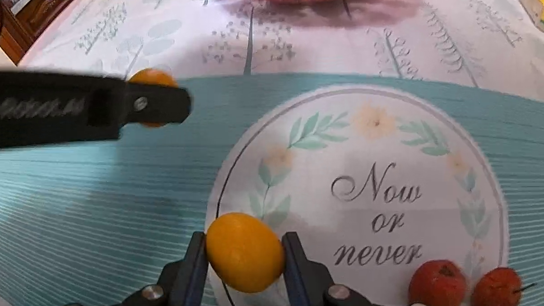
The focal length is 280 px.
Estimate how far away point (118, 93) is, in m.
0.06
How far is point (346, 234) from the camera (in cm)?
14.6
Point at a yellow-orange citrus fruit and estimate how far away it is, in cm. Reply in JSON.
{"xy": [244, 251], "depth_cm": 10.6}
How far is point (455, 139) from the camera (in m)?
0.16
